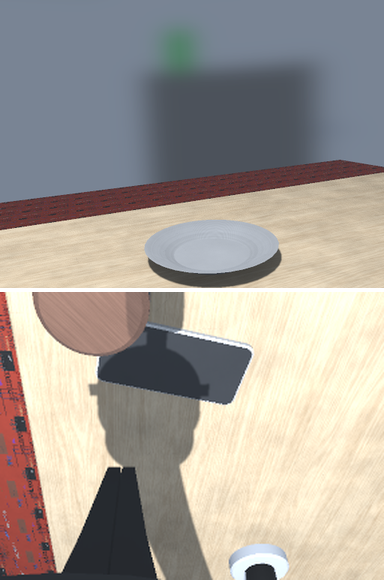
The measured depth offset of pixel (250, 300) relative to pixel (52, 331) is 0.12 m.
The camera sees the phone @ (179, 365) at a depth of 0.37 m.
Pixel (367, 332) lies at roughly 0.37 m from the camera.
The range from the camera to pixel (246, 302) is 0.34 m.
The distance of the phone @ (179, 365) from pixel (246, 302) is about 0.08 m.
